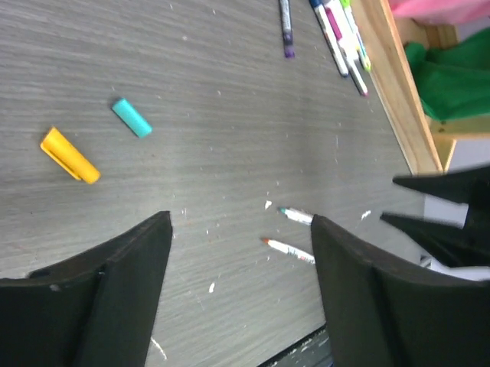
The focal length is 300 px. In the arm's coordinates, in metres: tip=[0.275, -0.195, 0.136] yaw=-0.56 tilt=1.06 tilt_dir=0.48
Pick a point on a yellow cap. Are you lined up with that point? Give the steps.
Yellow cap: pixel (55, 144)
Going straight down, the gripper lands at: (140, 200)
Offset right in the image ≈ -0.061 m
Offset up in the image ≈ 0.039 m
Image right, in the arm's axes = (cos(yaw), sin(yaw)) = (cos(-0.56), sin(-0.56)) = (0.847, -0.531)
Image up, in the arm's axes = (-sin(yaw), cos(yaw)) = (0.531, 0.847)
Move = offset right × image right + offset up × image up = -0.061 × (0.847, -0.531) + 0.039 × (0.531, 0.847) = (-0.031, 0.065) m
New position = tip + move = (0.275, -0.195) + (-0.031, 0.065) = (0.244, -0.130) m
Distance to move = √((-0.031)² + 0.065²) = 0.072 m
Lined up (within 0.02 m)? 0.072 ≥ 0.02, so no
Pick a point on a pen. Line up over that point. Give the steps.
Pen: pixel (341, 68)
Going straight down, the gripper lands at: (140, 200)
Offset right in the image ≈ 0.265 m
Offset up in the image ≈ 0.164 m
Image right, in the arm's axes = (cos(yaw), sin(yaw)) = (cos(-0.56), sin(-0.56)) = (0.847, -0.531)
Image up, in the arm's axes = (-sin(yaw), cos(yaw)) = (0.531, 0.847)
Move = offset right × image right + offset up × image up = 0.265 × (0.847, -0.531) + 0.164 × (0.531, 0.847) = (0.312, -0.002) m
New position = tip + move = (0.275, -0.195) + (0.312, -0.002) = (0.587, -0.197) m
Distance to move = √(0.312² + (-0.002)²) = 0.312 m
Lined up already (within 0.02 m)? 0.312 ≥ 0.02, so no
